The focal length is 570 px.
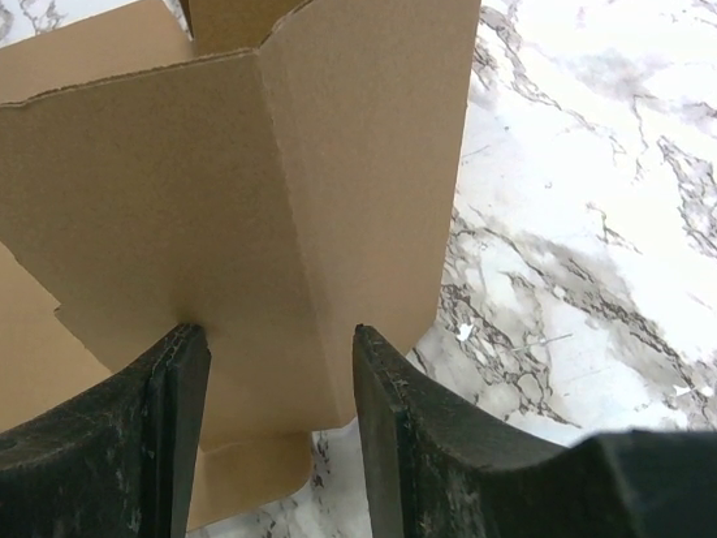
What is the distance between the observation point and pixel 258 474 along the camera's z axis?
0.22 metres

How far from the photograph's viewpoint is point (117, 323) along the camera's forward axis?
0.462 ft

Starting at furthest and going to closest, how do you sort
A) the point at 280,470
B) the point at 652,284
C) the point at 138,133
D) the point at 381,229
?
1. the point at 652,284
2. the point at 280,470
3. the point at 381,229
4. the point at 138,133

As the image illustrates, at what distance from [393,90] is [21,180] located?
0.08 m

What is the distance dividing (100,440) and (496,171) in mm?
264

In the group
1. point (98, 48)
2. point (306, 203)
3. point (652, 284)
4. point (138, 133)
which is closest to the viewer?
point (138, 133)

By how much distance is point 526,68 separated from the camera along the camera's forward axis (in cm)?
34.1

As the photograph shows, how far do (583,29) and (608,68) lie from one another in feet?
0.12

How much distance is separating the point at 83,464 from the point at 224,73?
2.36 inches

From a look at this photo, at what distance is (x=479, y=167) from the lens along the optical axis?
30.5cm

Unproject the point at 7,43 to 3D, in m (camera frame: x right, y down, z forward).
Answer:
(-0.269, -0.173, 0.401)

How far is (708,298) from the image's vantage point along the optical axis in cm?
25.9

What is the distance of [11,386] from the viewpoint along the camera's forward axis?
0.26 metres

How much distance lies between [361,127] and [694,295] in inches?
8.05

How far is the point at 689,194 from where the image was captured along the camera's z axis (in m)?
0.29

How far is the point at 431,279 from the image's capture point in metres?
0.22

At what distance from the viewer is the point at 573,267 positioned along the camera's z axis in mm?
271

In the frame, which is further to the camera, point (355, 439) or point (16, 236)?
point (355, 439)

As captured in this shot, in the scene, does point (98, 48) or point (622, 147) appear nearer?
point (622, 147)

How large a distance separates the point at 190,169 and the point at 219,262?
0.03m

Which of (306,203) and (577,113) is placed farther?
(577,113)

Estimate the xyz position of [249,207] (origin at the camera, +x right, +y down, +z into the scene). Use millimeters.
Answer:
(-22, -12, 112)

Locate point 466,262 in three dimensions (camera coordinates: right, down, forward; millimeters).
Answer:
(50, -3, 276)
